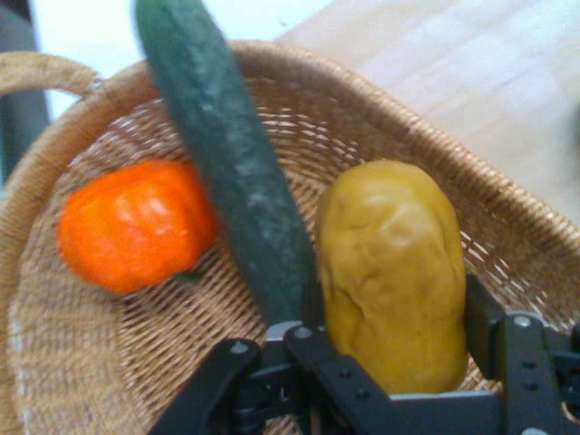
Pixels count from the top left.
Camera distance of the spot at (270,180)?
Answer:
Around 0.244 meters
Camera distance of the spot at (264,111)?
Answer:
Around 0.294 meters
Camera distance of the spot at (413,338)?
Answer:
Around 0.158 meters
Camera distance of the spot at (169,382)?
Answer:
Around 0.312 meters
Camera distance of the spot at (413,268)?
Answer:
Around 0.154 meters
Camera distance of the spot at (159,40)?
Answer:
Around 0.233 meters
